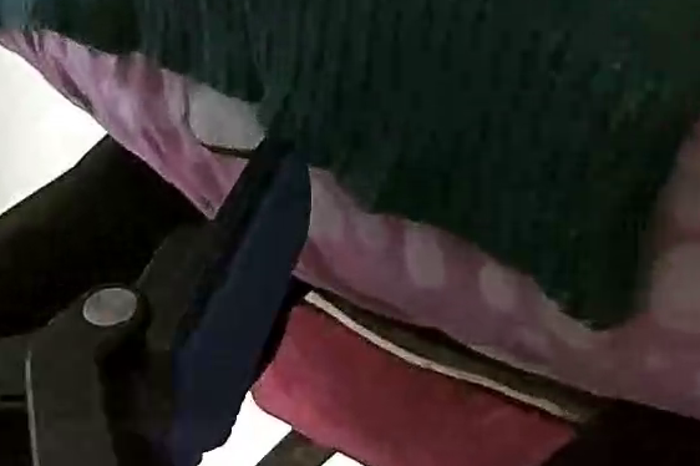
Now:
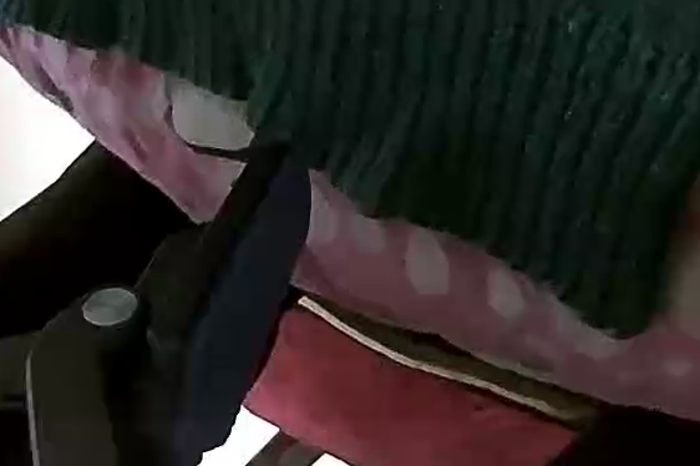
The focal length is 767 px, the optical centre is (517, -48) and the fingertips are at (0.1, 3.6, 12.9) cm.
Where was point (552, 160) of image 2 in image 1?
[533, 164]
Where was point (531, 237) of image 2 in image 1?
[516, 235]
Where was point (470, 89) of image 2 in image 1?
[459, 96]
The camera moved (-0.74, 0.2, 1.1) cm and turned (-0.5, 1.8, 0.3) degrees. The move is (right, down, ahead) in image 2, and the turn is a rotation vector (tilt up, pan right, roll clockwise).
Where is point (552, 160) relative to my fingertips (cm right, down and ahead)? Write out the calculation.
In image 1: (533, 164)
Lens distortion: small
Corrected for the turn = (533, 164) rotated by (0.5, -1.8, -0.3) degrees = (510, 157)
Shift in x = 510 - 552 = -42 px
Pixels from centre = 510 - 517 = -7 px
Depth = (focal length · move right - pixels from centre · move ahead) / shift = (767 · (-0.74) - (-7) · 1.1) / (-42) = (-567.58 - (-7.7)) / (-42) = -559.88 / (-42) = 13.3 cm
Right of the camera = (x - centre x) · depth / focal length = (552 - 517) · 13.3 / 767 = 0.6 cm
Down from the camera = (y - centre y) · depth / focal length = (160 - (-48)) · 13.3 / 767 = 3.6 cm
Offset = (right, down, depth) - fingertips = (0.6, 3.6, 13.3) - (0.1, 3.6, 12.9) = (0.5, 0.0, 0.4) cm
Would closing now pinch that exact spot? yes
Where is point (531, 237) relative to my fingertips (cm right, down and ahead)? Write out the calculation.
In image 1: (516, 235)
Lens distortion: small
Corrected for the turn = (516, 235) rotated by (0.5, -1.8, -0.3) degrees = (493, 228)
Shift in x = 493 - 531 = -38 px
Pixels from centre = 493 - 517 = -24 px
Depth = (focal length · move right - pixels from centre · move ahead) / shift = (767 · (-0.74) - (-24) · 1.1) / (-38) = (-567.58 - (-26.4)) / (-38) = -541.18 / (-38) = 14.2 cm
Right of the camera ≈ 0.3 cm
Down from the camera ≈ 5.6 cm
Offset = (right, down, depth) - fingertips = (0.3, 5.6, 14.2) - (0.1, 3.6, 12.9) = (0.2, 2.0, 1.3) cm
Would closing now pinch that exact spot? no
